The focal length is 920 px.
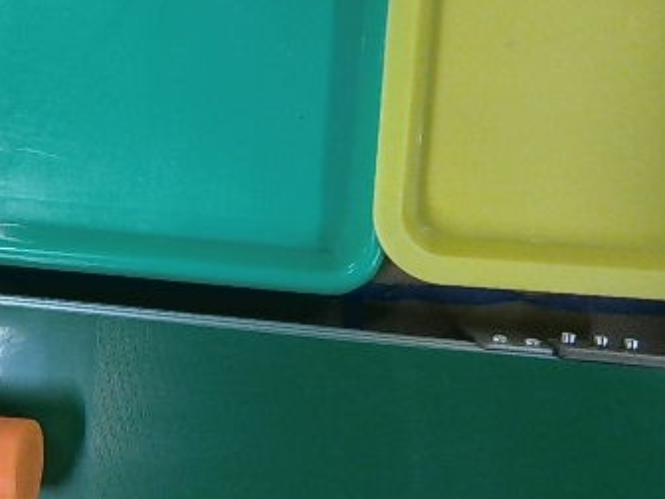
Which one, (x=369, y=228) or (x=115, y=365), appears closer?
(x=115, y=365)

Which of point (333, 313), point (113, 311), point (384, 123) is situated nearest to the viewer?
point (113, 311)

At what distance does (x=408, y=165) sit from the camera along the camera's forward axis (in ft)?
1.520

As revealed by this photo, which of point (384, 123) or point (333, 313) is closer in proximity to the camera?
point (384, 123)

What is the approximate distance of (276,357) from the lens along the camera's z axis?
0.422 m

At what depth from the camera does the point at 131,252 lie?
1.531 ft

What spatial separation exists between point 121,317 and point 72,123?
12.3 centimetres

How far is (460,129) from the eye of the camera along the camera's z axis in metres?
0.486

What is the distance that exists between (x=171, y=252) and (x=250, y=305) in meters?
0.053

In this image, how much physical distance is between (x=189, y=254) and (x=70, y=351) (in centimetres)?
8.3

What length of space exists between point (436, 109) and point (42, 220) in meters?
0.217

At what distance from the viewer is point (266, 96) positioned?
1.584ft

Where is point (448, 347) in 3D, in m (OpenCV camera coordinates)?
(0.052, 0.045, 0.426)

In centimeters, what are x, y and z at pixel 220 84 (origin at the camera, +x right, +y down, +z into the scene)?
(-5.9, -8.7, 48.2)

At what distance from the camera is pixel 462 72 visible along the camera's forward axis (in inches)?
19.03

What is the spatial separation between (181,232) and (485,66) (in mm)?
181

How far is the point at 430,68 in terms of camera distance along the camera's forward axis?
0.482 m

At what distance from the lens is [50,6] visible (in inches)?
18.75

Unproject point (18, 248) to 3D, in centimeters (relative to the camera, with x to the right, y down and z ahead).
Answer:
(-16.1, -0.1, 46.2)

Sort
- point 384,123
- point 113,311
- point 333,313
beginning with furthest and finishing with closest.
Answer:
point 333,313 > point 384,123 > point 113,311

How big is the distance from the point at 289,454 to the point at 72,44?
24.1cm

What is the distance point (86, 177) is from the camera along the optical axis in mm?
484

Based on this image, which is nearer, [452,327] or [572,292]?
[572,292]
